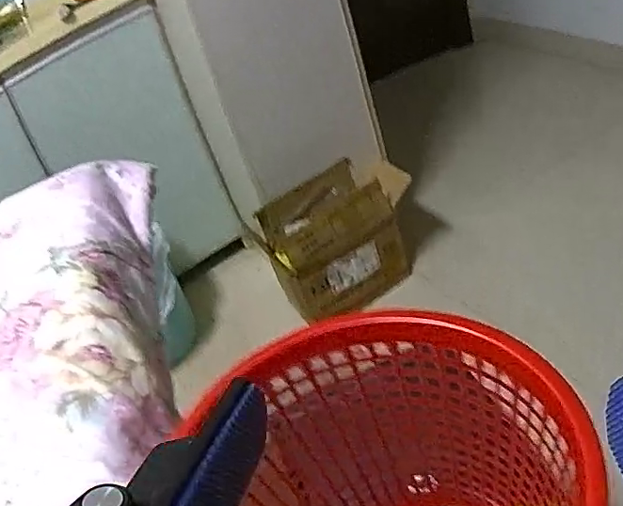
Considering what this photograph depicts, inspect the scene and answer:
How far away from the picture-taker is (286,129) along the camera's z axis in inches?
47.06

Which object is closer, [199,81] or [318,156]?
[199,81]

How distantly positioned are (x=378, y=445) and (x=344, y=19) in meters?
0.997

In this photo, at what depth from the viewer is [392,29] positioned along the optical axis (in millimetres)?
2190

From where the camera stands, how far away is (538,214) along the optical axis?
133.3cm

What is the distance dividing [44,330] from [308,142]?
93.3cm

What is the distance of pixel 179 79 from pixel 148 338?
102.4 cm

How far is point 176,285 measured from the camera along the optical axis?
1.273m

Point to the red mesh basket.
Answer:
(406, 376)

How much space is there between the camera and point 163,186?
1408 mm

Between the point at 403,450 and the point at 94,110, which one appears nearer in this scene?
the point at 403,450

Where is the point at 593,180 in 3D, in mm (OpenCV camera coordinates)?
(722, -190, 1364)

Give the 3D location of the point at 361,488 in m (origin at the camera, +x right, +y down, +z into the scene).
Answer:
(0.028, 0.158, 0.366)

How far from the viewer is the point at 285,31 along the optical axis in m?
1.092

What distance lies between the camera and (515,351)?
257 mm

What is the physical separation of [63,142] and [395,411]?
3.753 ft

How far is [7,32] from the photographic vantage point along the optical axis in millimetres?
1343

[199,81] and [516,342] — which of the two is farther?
[199,81]
